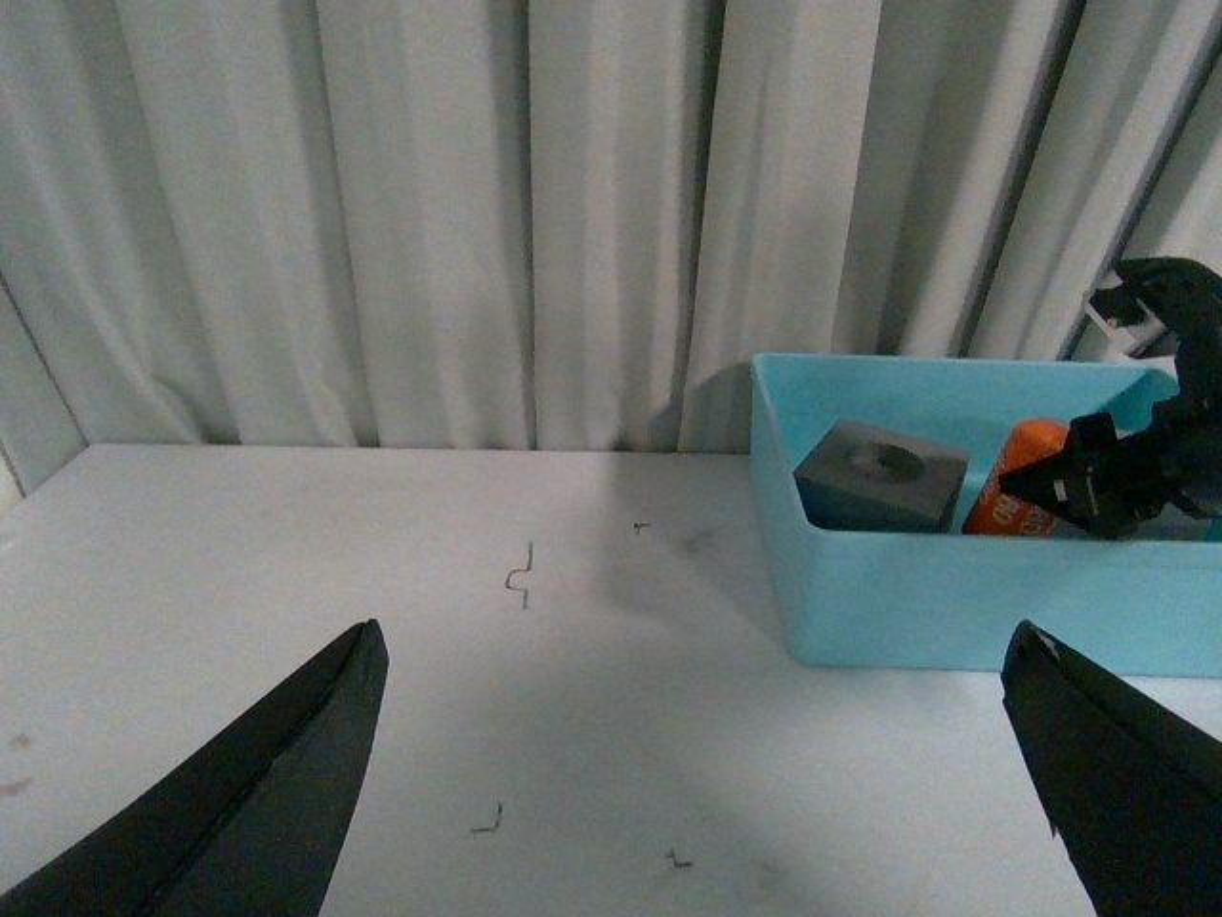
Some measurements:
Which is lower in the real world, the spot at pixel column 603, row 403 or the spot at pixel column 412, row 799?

The spot at pixel column 412, row 799.

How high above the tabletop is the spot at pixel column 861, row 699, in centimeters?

0 cm.

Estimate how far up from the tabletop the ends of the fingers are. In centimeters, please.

26 cm.

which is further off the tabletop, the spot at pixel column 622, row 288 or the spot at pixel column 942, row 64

The spot at pixel column 942, row 64.

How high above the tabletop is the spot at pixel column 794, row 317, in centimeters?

13 cm.

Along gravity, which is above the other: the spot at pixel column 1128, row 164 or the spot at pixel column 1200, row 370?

The spot at pixel column 1128, row 164.

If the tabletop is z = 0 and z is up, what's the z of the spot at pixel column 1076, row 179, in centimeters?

23 cm.

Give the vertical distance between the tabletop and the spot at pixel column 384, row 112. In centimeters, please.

27 cm.

